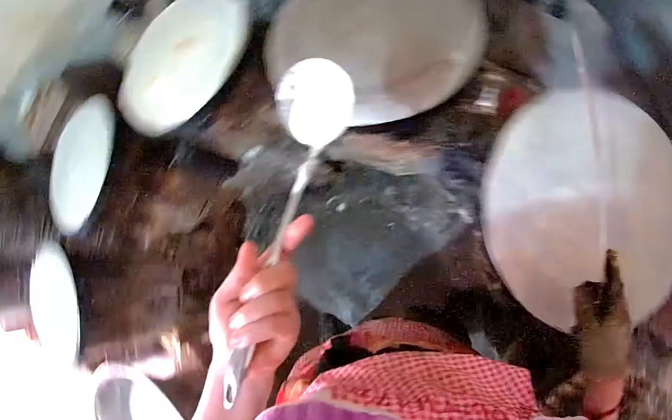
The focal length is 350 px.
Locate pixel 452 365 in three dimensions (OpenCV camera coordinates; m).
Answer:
(0.131, 0.173, 0.351)

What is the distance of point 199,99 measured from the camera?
66.1cm

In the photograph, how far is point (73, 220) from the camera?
0.82 meters

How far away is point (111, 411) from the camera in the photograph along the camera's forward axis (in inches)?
34.89

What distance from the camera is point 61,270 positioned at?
0.78 meters

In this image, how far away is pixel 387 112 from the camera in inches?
21.65

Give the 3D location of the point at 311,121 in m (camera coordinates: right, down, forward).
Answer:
(-0.027, -0.099, 0.382)

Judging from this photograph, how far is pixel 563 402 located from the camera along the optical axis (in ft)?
1.56

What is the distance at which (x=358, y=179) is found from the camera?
4.562 ft

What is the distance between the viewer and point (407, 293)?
50.85 inches

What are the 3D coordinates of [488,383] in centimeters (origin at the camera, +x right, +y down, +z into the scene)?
(16.4, 18.3, 31.7)

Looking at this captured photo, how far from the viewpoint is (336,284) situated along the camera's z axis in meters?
1.40
